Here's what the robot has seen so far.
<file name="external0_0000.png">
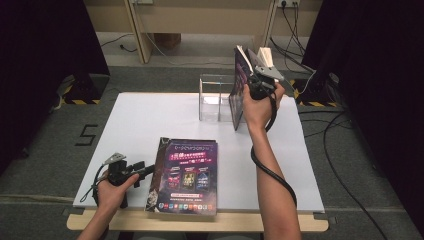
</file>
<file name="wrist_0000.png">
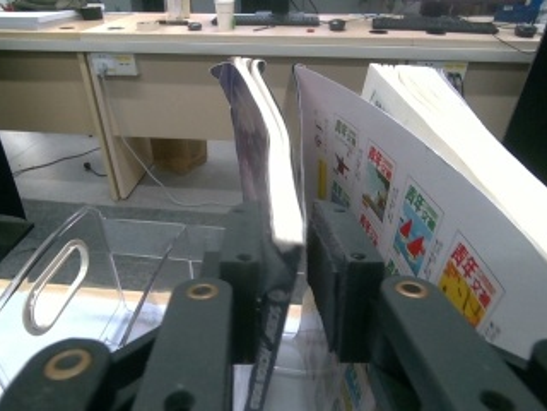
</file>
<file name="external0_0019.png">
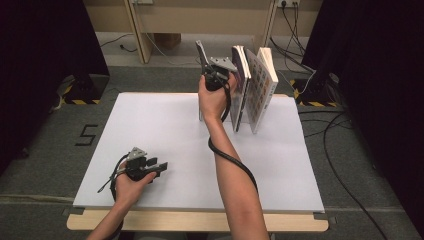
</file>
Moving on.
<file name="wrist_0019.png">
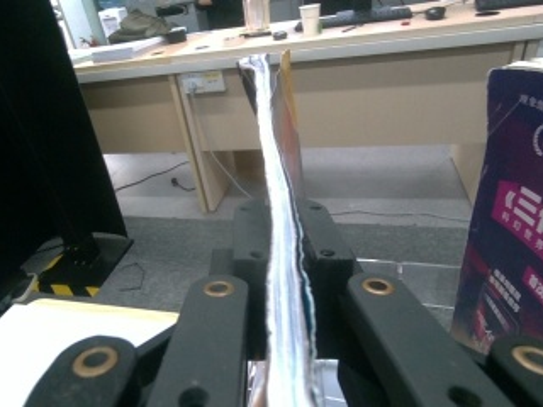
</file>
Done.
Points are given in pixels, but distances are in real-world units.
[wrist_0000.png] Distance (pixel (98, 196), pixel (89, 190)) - 0.08 meters.
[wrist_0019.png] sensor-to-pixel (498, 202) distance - 0.21 meters.
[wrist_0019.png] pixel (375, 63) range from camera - 1.28 meters.
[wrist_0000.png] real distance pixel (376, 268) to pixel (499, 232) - 0.04 meters.
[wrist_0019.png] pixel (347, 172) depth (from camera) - 2.02 meters.
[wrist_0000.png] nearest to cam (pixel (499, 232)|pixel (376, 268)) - Pixel (376, 268).
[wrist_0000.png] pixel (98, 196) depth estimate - 1.76 meters.
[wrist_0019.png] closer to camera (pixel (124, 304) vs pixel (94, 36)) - Pixel (124, 304).
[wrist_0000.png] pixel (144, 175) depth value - 1.92 meters.
